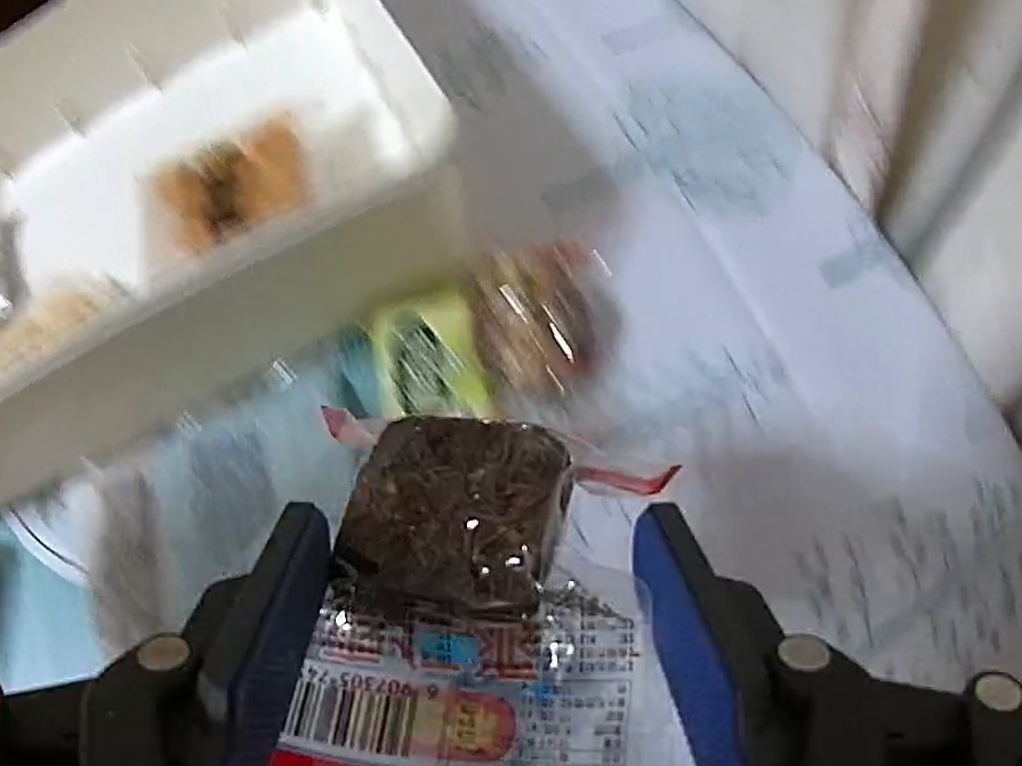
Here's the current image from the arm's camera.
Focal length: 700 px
Q1. Give the pixel coordinates of a dark brown cake. Not visible? Then just say "None".
A1. <468, 521>

